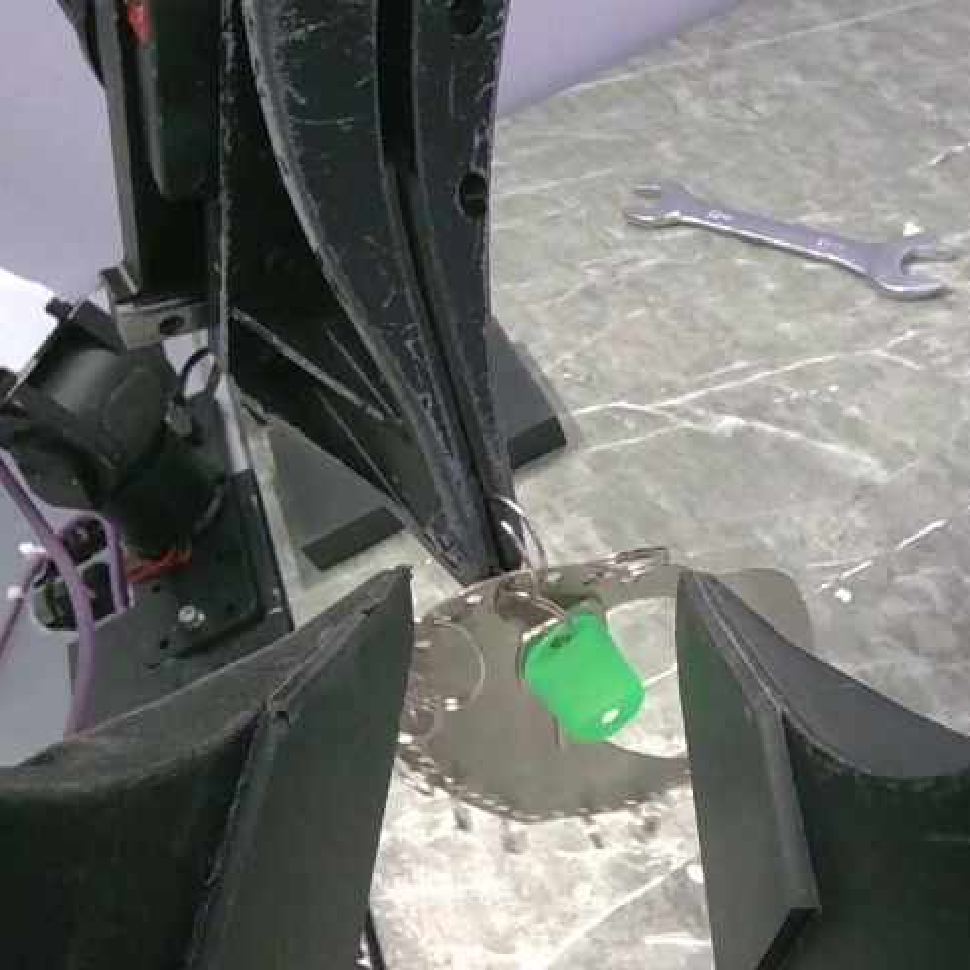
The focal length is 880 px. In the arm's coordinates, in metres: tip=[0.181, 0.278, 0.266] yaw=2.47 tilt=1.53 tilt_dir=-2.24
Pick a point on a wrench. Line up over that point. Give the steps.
Wrench: pixel (876, 261)
Spot straight below the gripper: (612, 711)
Error right in the picture: about 0.128 m
Error up in the picture: about 0.350 m
Picture right, in the arm's axes = (cos(yaw), sin(yaw)) = (cos(2.47), sin(2.47)) = (-0.783, 0.622)
Picture up, in the arm's axes = (-sin(yaw), cos(yaw)) = (-0.622, -0.783)
Move = error right * picture right + error up * picture up = 0.128 * (-0.783, 0.622) + 0.350 * (-0.622, -0.783) = (-0.318, -0.194) m
New position = tip + move = (0.181, 0.278) + (-0.318, -0.194) = (-0.137, 0.084) m
Distance to move = sqrt((-0.318)^2 + (-0.194)^2) = 0.373 m
Lined up before moving (within 0.02 m)? 0.373 >= 0.02, so no
